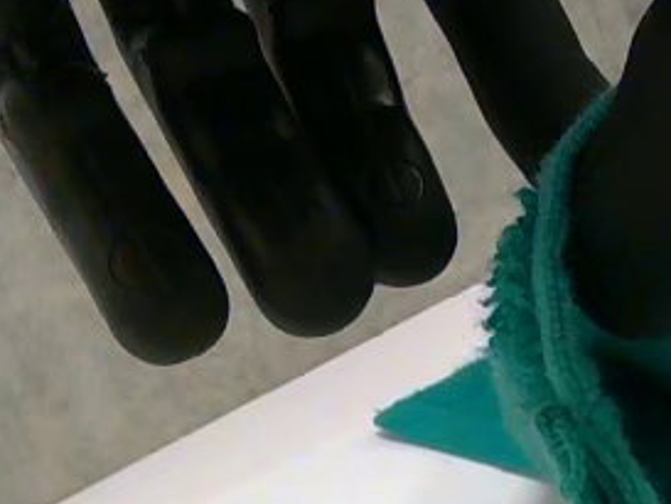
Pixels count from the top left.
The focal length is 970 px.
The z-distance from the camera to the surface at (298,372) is 659mm.
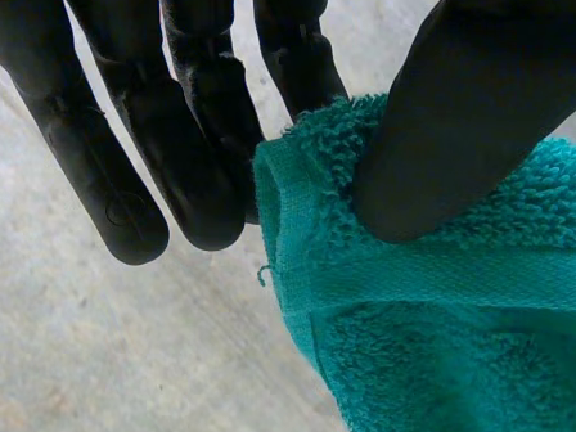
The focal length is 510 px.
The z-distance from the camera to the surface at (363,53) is 1043mm.
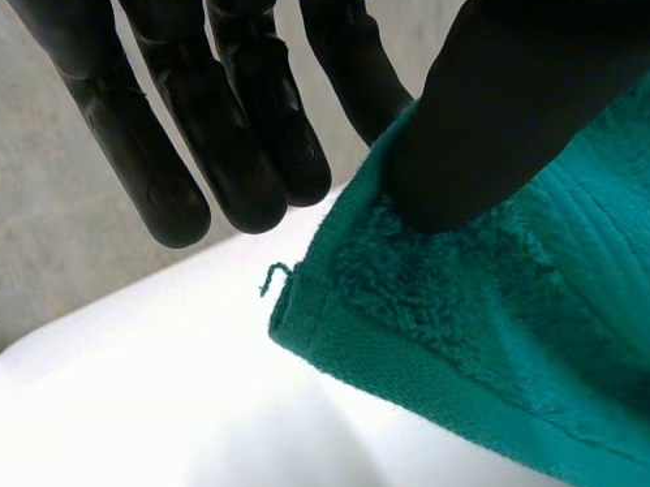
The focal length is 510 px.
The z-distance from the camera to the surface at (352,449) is 266mm.
